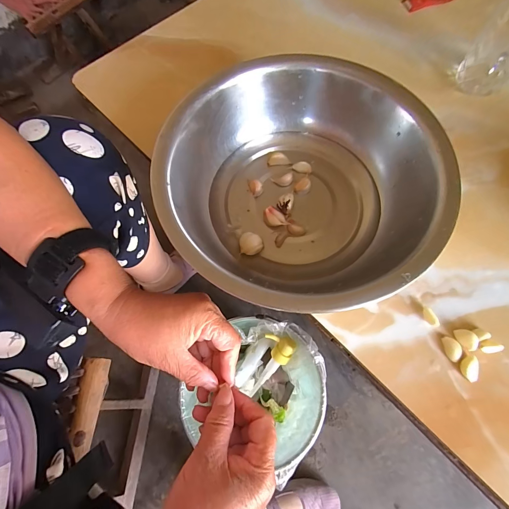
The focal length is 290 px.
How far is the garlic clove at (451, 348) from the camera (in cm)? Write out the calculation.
Edges: (442, 336), (460, 359)
True span ≈ 2.9 cm
Apparent span = √((460 − 442)² + (359 − 336)²) = 29 px
Distance from the camera = focal length × true span ÷ apparent span = 290 × 2.9 ÷ 29 = 29.0 cm
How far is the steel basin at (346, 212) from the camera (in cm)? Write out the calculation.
Edges: (151, 184), (461, 184)
True span ≈ 34.5 cm
Apparent span = 461 − 151 = 310 px
Distance from the camera = focal length × true span ÷ apparent span = 290 × 34.5 ÷ 310 = 32.3 cm
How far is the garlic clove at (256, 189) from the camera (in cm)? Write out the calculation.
Edges: (255, 179), (255, 197)
True span ≈ 2.3 cm
Apparent span = 197 − 179 = 18 px
Distance from the camera = focal length × true span ÷ apparent span = 290 × 2.3 ÷ 18 = 37.1 cm
